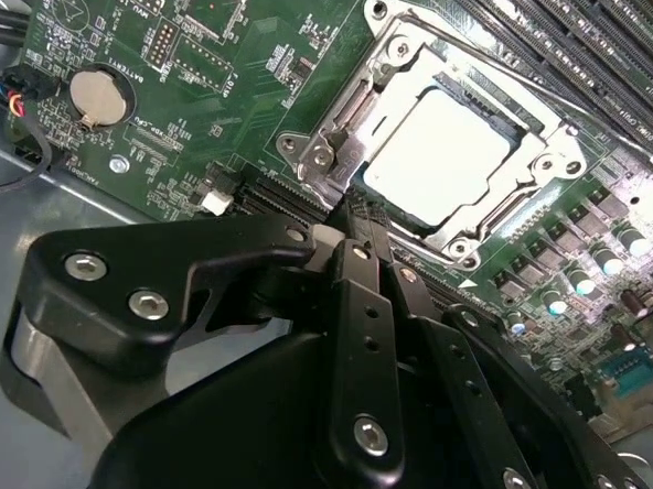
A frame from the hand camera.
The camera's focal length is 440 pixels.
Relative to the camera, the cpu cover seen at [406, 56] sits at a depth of 14.2 centimeters.
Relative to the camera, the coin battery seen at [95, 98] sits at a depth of 15.5 centimeters.
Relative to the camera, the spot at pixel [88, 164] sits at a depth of 17.6 centimeters.
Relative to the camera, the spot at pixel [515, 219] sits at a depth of 18.0 centimeters.
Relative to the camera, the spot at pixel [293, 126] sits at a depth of 16.4 centimeters.
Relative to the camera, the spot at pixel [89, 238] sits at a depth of 7.7 centimeters.
